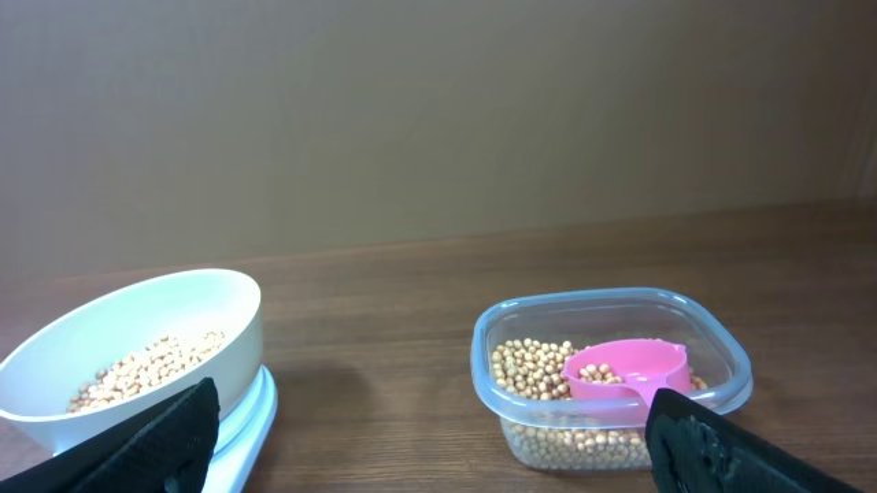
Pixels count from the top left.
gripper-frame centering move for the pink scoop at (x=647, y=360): 14.5 cm right and 12.6 cm down
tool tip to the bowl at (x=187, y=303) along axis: 25.4 cm
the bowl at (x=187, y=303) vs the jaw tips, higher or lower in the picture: higher
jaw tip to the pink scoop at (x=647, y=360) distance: 25.7 cm
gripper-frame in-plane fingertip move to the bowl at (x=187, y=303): 21.6 cm left and 13.3 cm down
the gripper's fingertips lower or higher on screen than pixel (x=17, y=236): lower
